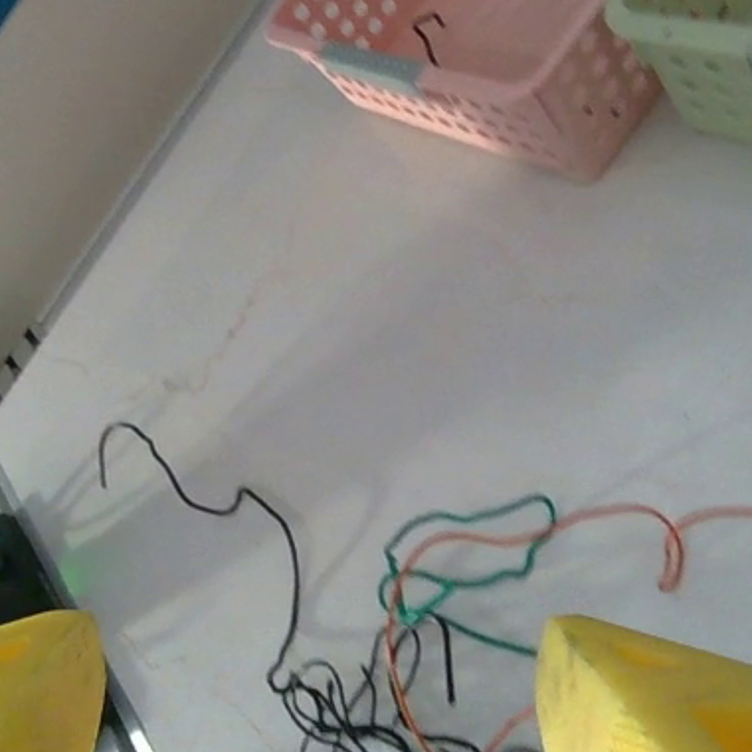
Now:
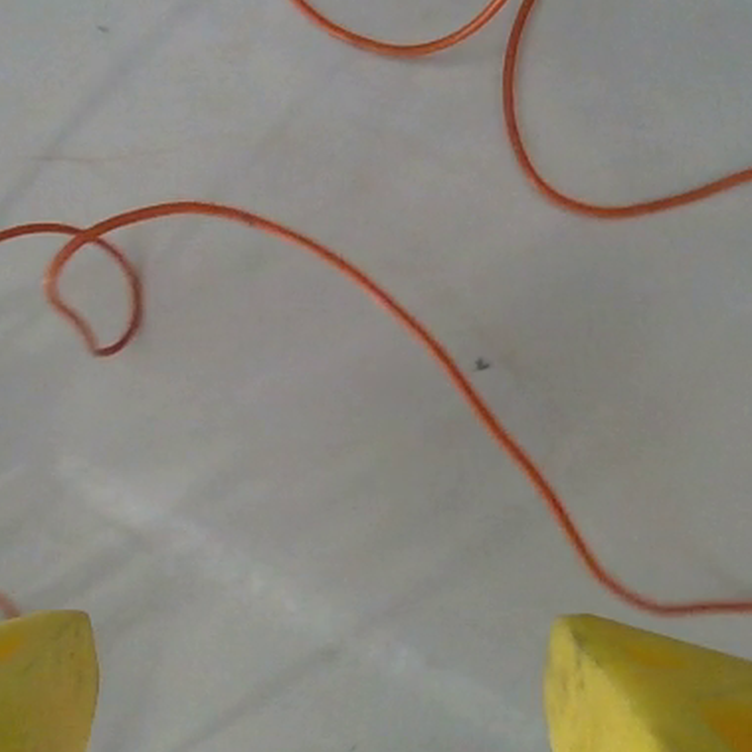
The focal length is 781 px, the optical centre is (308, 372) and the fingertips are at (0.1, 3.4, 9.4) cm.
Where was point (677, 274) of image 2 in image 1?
out of view
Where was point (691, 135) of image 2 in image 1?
out of view
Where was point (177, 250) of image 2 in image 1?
[711, 542]
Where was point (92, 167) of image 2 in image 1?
[661, 486]
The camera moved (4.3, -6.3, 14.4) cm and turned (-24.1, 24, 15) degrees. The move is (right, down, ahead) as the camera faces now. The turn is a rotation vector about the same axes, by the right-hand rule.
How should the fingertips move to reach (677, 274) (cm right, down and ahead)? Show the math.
Match in image 1: out of view, so can't triangulate
Depth: about 13.9 cm
Right of the camera = (x - centre x) * depth / focal length = (677 - 308) * 13.9 / 781 = 6.6 cm
Down from the camera = (y - centre y) * depth / focal length = (274 - 372) * 13.9 / 781 = -1.7 cm
Offset = (right, down, depth) - fingertips = (6.6, -1.7, 13.9) - (0.1, 3.4, 9.4) = (6.5, -5.1, 4.5) cm
Between the fingers? no
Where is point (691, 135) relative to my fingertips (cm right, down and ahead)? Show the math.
Match in image 1: out of view, so can't triangulate
Depth: about 13.6 cm
Right of the camera = (x - centre x) * depth / focal length = (691 - 308) * 13.6 / 781 = 6.7 cm
Down from the camera = (y - centre y) * depth / focal length = (135 - 372) * 13.6 / 781 = -4.1 cm
Offset = (right, down, depth) - fingertips = (6.7, -4.1, 13.6) - (0.1, 3.4, 9.4) = (6.6, -7.5, 4.2) cm
Between the fingers? no
